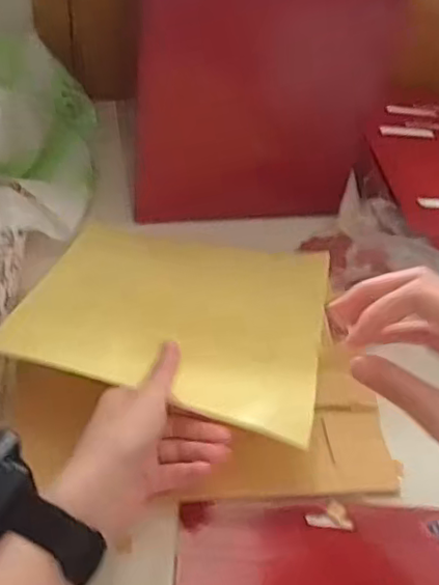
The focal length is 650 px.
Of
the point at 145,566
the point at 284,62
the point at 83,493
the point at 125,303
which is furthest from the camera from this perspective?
the point at 284,62

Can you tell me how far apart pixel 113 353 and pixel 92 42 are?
406 mm

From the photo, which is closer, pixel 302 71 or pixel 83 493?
pixel 83 493

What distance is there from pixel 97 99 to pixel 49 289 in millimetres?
341

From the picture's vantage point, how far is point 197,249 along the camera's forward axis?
0.563m

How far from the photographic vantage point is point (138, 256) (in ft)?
1.787

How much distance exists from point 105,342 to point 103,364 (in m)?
0.022

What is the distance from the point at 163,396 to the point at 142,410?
0.019 m

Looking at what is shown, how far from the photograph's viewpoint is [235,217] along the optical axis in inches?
23.91

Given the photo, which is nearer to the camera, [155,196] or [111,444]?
[111,444]

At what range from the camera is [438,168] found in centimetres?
66.4

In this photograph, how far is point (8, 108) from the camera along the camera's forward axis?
1.830 ft

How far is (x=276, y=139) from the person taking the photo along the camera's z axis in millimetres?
590

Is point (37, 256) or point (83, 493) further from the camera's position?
point (37, 256)

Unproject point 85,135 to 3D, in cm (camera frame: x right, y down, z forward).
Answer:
(-14.6, -16.9, 70.1)

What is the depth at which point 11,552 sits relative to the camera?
0.310 meters

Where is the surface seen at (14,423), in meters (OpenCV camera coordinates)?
(-0.142, 0.091, 0.433)

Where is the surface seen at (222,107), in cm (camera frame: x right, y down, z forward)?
(0.1, -16.2, 58.0)

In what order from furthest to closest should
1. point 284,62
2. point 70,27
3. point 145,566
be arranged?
point 70,27
point 284,62
point 145,566

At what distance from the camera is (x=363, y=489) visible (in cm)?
43.5

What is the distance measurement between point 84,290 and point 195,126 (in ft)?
0.619

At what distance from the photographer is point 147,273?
0.531 metres

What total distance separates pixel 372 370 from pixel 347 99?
33.1 cm
